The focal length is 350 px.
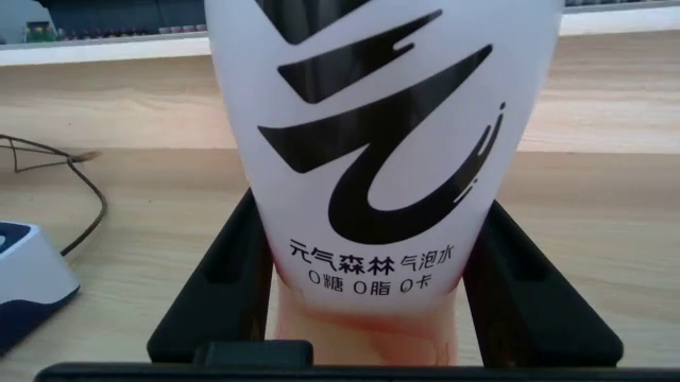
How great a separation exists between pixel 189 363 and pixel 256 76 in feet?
0.176

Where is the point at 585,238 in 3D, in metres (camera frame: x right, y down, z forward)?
(0.215, 0.044, 0.296)

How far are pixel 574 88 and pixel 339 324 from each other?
0.428 m

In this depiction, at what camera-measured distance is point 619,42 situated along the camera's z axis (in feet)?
1.170

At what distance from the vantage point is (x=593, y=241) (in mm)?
292

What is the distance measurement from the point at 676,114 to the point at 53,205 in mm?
739

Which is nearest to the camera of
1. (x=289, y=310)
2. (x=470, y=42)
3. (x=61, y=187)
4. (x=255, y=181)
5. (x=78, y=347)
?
(x=470, y=42)

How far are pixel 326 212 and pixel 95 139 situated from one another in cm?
67.7

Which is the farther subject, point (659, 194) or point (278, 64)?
point (659, 194)

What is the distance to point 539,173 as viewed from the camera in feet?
1.305

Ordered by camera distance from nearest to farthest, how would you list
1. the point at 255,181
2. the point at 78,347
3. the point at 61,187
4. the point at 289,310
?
1. the point at 255,181
2. the point at 289,310
3. the point at 78,347
4. the point at 61,187

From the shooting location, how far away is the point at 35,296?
24.7cm

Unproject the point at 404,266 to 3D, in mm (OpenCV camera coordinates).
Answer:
(15, 18, 79)

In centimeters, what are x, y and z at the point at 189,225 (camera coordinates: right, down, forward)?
(-15.6, 3.9, 36.2)

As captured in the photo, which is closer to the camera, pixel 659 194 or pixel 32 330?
pixel 32 330

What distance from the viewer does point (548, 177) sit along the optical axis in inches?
15.24

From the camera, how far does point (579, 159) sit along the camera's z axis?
1.366 feet

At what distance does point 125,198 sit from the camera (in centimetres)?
42.8

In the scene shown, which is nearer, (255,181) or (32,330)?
(255,181)

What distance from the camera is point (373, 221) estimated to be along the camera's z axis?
0.235 ft

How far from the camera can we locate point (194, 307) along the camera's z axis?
2.82 inches

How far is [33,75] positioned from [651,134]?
0.880 meters

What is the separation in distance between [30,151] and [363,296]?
72.2 centimetres
